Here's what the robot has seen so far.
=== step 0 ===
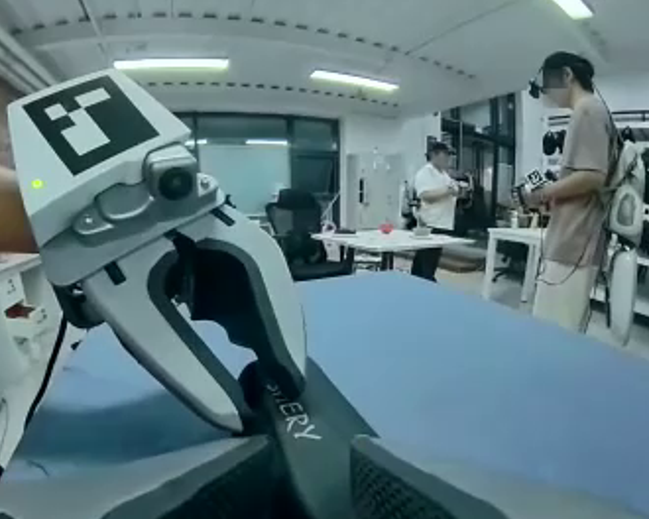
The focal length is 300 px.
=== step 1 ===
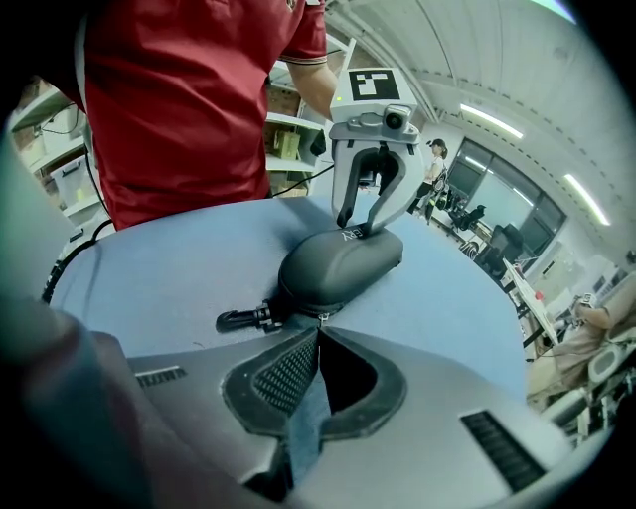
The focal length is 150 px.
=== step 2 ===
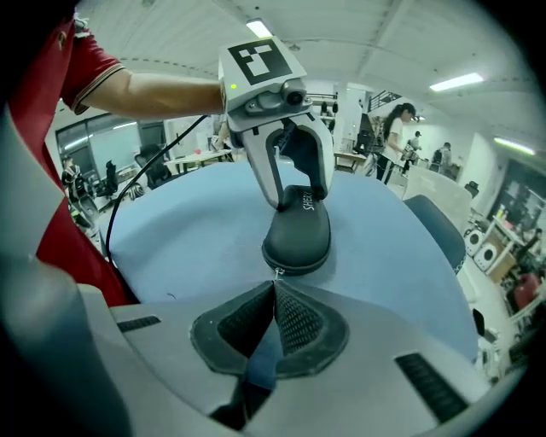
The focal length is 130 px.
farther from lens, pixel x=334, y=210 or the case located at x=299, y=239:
Pixel x=334, y=210
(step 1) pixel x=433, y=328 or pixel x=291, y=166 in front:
Pixel x=433, y=328
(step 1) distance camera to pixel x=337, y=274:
0.1 metres
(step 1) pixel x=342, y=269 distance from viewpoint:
0.1 metres
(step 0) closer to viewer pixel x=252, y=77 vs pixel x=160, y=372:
Pixel x=160, y=372
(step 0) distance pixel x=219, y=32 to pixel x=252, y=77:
1.6 metres
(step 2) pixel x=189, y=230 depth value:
0.2 metres
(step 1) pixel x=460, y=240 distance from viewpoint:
3.3 metres
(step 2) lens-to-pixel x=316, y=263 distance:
0.1 metres
